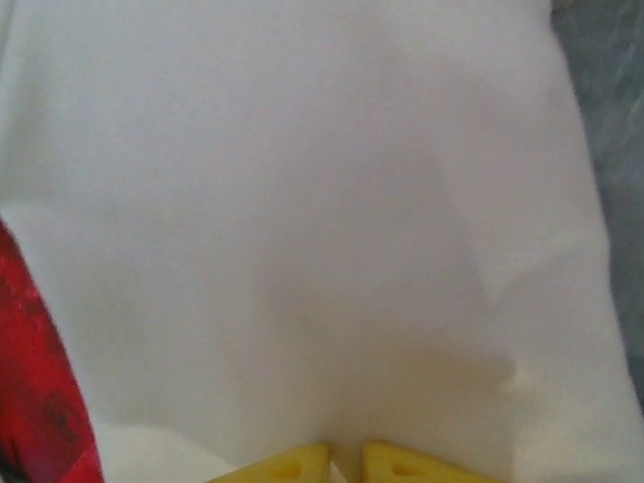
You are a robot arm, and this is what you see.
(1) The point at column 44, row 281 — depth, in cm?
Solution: Along the camera's viewing axis, the point at column 44, row 281 is 11.2 cm out.
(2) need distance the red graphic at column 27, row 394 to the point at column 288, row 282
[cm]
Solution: The distance of the red graphic at column 27, row 394 from the point at column 288, row 282 is about 6.5 cm.
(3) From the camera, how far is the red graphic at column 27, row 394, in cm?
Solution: From the lens, the red graphic at column 27, row 394 is about 11.4 cm away.
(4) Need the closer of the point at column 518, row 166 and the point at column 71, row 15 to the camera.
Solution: The nearer to the camera, of the point at column 518, row 166 and the point at column 71, row 15, is the point at column 518, row 166.
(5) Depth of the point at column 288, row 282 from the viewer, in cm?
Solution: The point at column 288, row 282 lies at roughly 9.6 cm from the camera.
